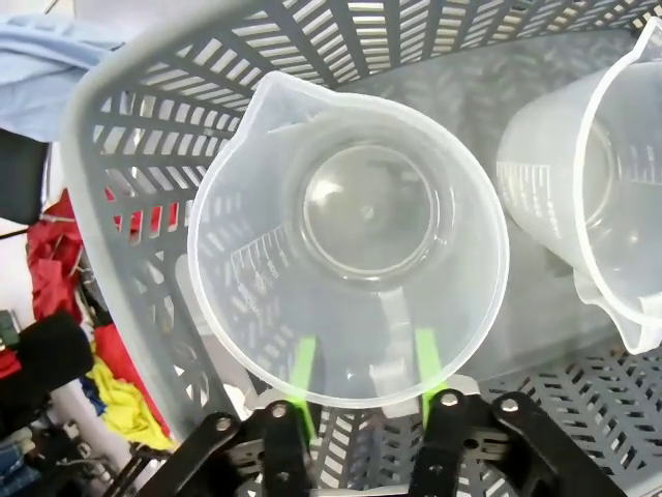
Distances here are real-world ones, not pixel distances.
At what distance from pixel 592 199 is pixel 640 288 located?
86mm

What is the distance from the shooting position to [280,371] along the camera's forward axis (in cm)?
11.7

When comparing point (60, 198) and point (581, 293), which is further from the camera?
point (60, 198)

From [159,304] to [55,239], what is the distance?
4.112 feet

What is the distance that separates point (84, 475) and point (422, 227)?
2.530 metres

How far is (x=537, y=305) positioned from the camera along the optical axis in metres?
0.210

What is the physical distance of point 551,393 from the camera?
189 millimetres

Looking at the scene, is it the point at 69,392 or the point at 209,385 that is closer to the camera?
the point at 209,385

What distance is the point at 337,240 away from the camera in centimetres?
19.4

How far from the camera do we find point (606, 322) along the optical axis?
20.5 cm

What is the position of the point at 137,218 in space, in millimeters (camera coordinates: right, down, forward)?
(-75, -13, 129)

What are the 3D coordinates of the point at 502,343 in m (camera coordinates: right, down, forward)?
(0.107, 0.057, 0.219)

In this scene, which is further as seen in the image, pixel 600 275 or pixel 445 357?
pixel 445 357

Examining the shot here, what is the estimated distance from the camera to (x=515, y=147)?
0.506ft

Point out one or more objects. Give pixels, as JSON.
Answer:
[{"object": "clear beaker", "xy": [352, 238]}]

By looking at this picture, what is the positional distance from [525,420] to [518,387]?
0.467 feet

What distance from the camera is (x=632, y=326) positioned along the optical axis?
11.9 cm

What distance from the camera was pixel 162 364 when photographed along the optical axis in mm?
120
